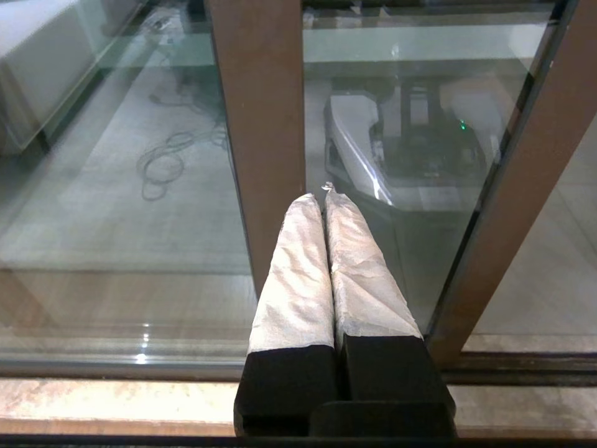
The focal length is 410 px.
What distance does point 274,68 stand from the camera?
0.631 feet

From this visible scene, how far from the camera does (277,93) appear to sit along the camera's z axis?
0.203 m

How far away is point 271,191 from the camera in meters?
0.257

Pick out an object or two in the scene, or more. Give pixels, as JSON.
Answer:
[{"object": "door stile", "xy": [533, 168]}]

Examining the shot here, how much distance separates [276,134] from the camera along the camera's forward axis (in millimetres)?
221

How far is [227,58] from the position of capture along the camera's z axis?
0.615 feet
